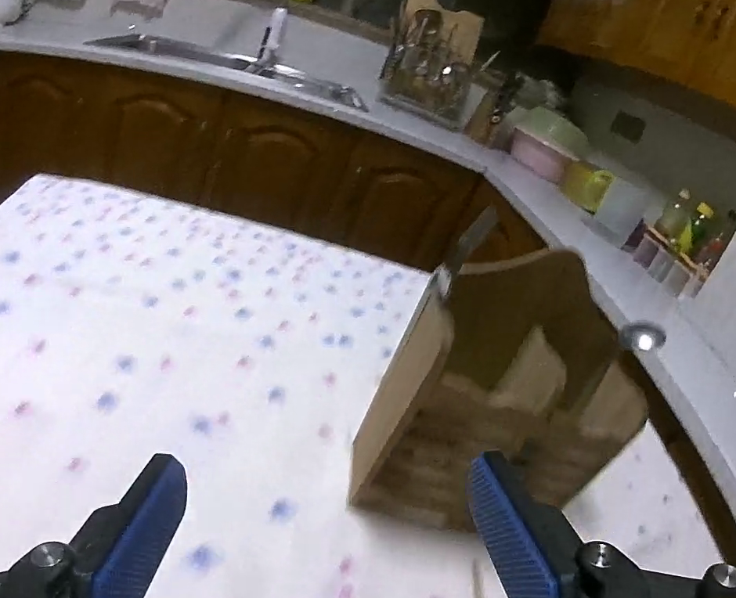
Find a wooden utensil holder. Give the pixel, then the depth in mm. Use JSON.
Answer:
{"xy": [409, 399], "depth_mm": 243}

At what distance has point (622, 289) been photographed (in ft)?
2.645

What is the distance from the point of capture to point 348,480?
0.302m

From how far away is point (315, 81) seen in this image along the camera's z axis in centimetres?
148.6

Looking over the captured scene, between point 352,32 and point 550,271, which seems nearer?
point 550,271

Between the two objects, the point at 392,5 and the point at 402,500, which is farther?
the point at 392,5

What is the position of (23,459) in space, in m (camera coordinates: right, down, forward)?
(-0.192, 0.088, 0.210)

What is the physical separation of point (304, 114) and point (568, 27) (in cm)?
107.2

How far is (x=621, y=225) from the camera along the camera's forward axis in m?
1.112

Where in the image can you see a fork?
(468, 246)

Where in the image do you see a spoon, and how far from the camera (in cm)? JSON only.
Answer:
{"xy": [642, 336], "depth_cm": 28.4}

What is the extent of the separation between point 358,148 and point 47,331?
104.2 cm

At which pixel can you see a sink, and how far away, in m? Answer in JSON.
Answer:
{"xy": [229, 51], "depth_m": 1.494}

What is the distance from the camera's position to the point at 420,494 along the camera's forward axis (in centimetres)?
27.8

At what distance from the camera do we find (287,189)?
1.259 meters

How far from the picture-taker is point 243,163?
1.203 metres

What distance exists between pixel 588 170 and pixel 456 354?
4.290 ft

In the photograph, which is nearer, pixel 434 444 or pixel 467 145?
pixel 434 444

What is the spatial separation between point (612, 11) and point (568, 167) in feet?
1.885

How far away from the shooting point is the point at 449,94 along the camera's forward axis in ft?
4.929

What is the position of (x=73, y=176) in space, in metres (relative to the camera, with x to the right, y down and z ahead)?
(-0.806, -0.358, 1.137)

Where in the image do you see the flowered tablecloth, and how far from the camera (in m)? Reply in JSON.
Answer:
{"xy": [73, 368], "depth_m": 0.279}
